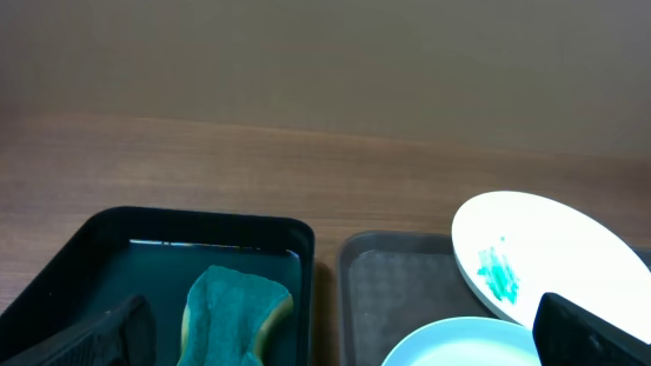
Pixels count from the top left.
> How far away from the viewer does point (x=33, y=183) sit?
~16.7in
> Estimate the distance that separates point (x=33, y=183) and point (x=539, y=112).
~27.2in
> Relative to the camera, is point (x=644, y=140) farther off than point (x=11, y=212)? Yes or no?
Yes
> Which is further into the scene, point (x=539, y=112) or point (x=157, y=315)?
Point (x=539, y=112)
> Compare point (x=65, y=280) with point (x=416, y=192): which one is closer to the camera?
Point (x=65, y=280)
